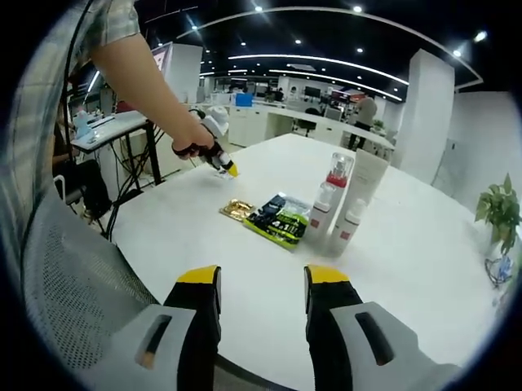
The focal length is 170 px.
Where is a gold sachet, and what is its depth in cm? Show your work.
Position in the image: (236, 210)
Opposite edges: (226, 204), (248, 215)
Apparent span = √((248 - 226)² + (215 - 204)²) = 25 px
True span ≈ 5.6 cm
Depth = focal length × true span / apparent span = 170 × 5.6 / 25 = 38.1 cm
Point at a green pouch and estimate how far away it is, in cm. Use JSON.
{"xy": [279, 220], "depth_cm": 36.0}
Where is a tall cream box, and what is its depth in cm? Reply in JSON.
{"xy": [367, 181], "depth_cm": 24.3}
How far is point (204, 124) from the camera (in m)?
0.366
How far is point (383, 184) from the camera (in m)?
0.602
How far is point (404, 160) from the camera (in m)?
1.946
